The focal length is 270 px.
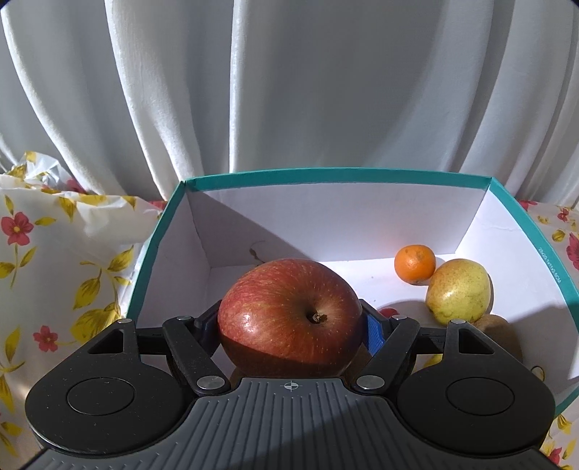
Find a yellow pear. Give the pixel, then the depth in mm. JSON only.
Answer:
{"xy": [458, 291], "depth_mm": 188}

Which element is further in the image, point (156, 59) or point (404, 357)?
point (156, 59)

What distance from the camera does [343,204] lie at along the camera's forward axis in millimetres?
222

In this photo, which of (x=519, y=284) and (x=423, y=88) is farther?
(x=423, y=88)

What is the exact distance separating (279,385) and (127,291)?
25.2 centimetres

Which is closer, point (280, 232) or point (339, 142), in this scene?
point (280, 232)

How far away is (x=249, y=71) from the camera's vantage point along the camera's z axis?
8.57 inches

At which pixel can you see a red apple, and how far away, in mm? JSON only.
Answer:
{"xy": [290, 315], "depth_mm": 100}

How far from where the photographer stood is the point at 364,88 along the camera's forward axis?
0.264 m

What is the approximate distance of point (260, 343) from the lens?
0.311ft

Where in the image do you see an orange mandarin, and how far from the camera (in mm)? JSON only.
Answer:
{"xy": [414, 264], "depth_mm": 229}

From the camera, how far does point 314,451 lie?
4.0 cm

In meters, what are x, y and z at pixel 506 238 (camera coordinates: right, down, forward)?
(0.200, -0.001, 0.190)

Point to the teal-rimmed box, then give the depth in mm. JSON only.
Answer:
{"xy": [337, 174], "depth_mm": 202}

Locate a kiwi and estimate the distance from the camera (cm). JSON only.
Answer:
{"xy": [501, 333], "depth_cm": 16.6}

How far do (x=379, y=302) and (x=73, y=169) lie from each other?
1.355ft

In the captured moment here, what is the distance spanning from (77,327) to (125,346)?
0.221m

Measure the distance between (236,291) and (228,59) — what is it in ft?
0.775

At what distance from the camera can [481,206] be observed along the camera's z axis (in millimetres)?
223

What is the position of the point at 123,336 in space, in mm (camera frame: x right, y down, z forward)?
(-57, 33, 76)

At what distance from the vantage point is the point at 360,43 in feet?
0.729

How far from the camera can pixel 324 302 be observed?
0.108m
